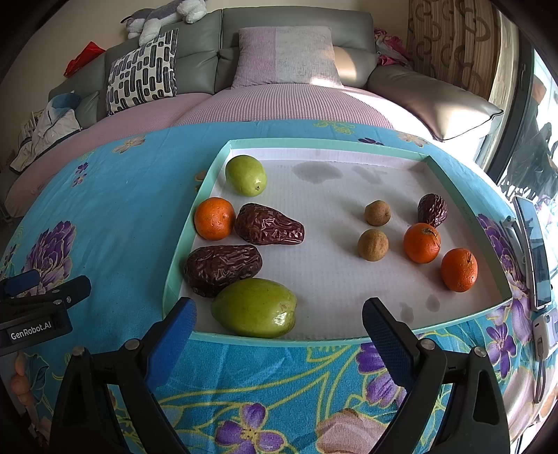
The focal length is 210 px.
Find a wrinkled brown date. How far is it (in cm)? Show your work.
Pixel: (258, 224)
Opposite edges: (236, 218), (303, 238)
Apparent size = sqrt((303 - 236)**2 + (238 - 218)**2) = 70 px
Actual size ~ 5.5 cm
Depth = focal length * actual size / apparent size = 210 * 5.5 / 70 = 16.5 cm
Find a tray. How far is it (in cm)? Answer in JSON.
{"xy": [322, 183], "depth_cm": 23.3}
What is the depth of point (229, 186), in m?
0.230
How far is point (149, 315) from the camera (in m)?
0.139
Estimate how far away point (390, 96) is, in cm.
59.6
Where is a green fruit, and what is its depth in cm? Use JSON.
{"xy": [254, 308], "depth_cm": 11.2}
